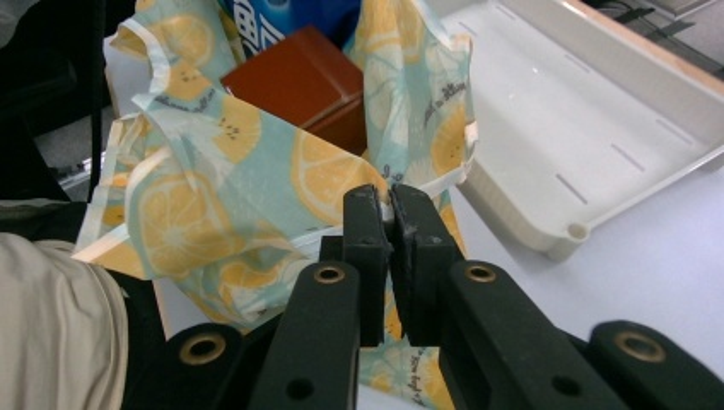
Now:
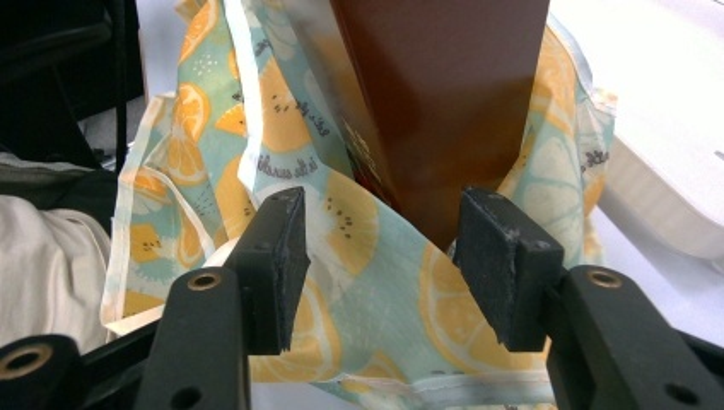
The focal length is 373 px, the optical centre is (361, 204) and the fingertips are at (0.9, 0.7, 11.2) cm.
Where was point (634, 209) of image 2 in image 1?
[500, 217]
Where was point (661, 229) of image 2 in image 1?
[516, 231]
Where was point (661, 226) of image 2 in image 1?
[516, 229]
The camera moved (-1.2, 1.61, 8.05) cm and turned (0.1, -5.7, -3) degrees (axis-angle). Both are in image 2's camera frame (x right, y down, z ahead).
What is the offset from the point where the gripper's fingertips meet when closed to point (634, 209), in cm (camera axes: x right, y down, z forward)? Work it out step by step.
In image 1: (500, 217)
Lens distortion: small
With the camera's turn undone = (500, 217) rotated by (-0.1, 5.7, 3) degrees = (543, 227)
Parallax in x = 543 - 634 = -91 px
Pixels from centre = 543 - 361 = 182 px
Depth = (focal length · move right - pixels from centre · move ahead) / parallax = (373 · (-1.2) - 182 · 8.05) / (-91) = (-447.6 - 1465.1) / (-91) = -1912.7 / (-91) = 21.0 cm
Right of the camera ≈ 15.6 cm
Down from the camera ≈ 0.3 cm
Offset = (right, down, depth) - fingertips = (15.6, 0.3, 21.0) - (0.9, 0.7, 11.2) = (14.7, -0.4, 9.8) cm
Between the fingers? no
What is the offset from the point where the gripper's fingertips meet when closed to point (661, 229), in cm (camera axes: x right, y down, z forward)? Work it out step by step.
In image 1: (516, 231)
Lens distortion: small
With the camera's turn undone = (516, 231) rotated by (-0.1, 5.7, 3) degrees = (560, 242)
Parallax in x = 560 - 661 = -101 px
Pixels from centre = 560 - 361 = 199 px
Depth = (focal length · move right - pixels from centre · move ahead) / parallax = (373 · (-1.2) - 199 · 8.05) / (-101) = (-447.6 - 1601.95) / (-101) = -2049.55 / (-101) = 20.3 cm
Right of the camera ≈ 16.6 cm
Down from the camera ≈ 1.4 cm
Offset = (right, down, depth) - fingertips = (16.6, 1.4, 20.3) - (0.9, 0.7, 11.2) = (15.7, 0.7, 9.1) cm
Between the fingers? no
